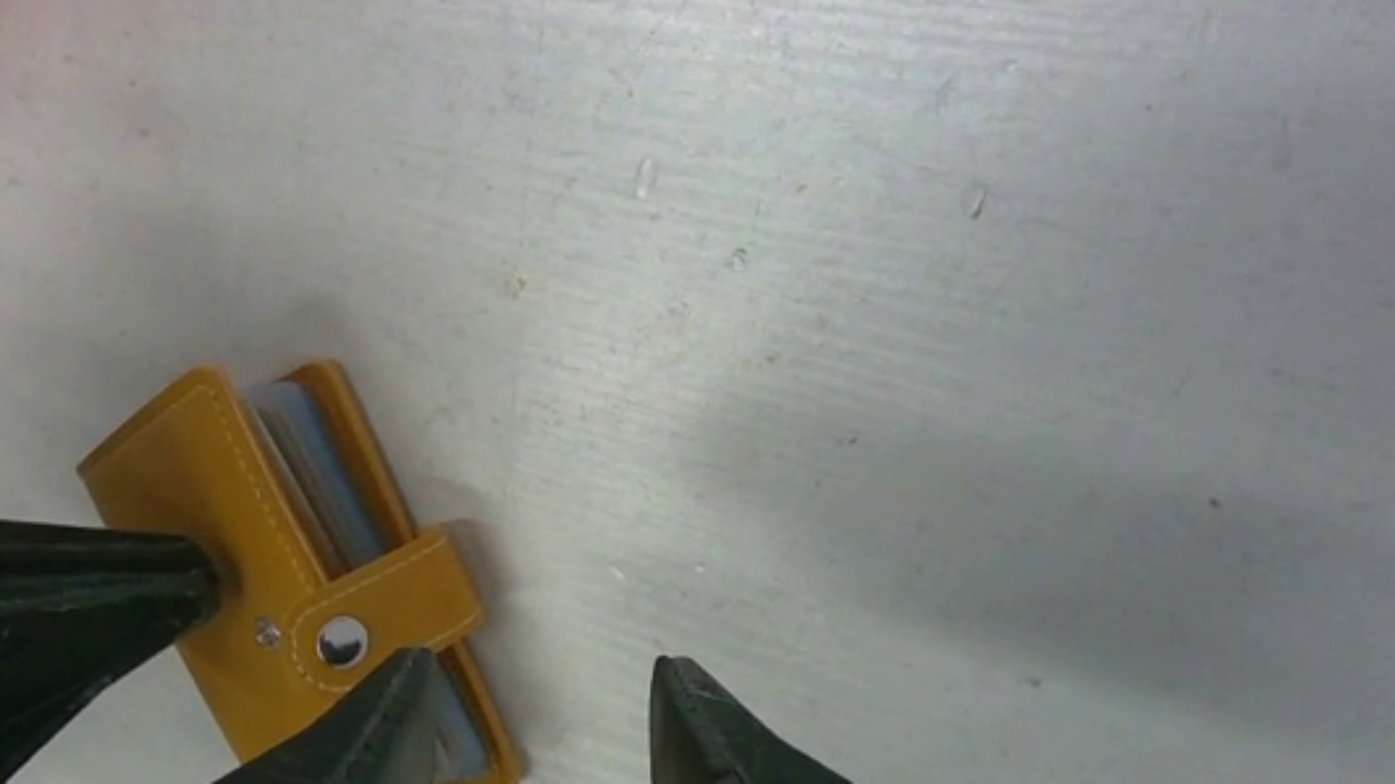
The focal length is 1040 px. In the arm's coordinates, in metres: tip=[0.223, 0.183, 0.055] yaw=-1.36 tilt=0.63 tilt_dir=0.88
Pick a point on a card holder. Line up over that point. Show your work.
Card holder: at (184, 470)
Going straight down, the gripper lands at: (671, 541)
Gap right in the image ≈ -0.091 m
Gap up in the image ≈ 0.010 m
Image right, in the arm's axes = (cos(yaw), sin(yaw)) = (cos(-1.36), sin(-1.36)) = (0.209, -0.978)
Image up, in the arm's axes = (-sin(yaw), cos(yaw)) = (0.978, 0.209)
Move = gap right × image right + gap up × image up = -0.091 × (0.209, -0.978) + 0.010 × (0.978, 0.209) = (-0.009, 0.091) m
Goal = tip + move = (0.223, 0.183) + (-0.009, 0.091) = (0.214, 0.274) m
Length of the move = √((-0.009)² + 0.091²) = 0.091 m
Lined up before the move (within 0.02 m)? 0.091 ≥ 0.02, so no
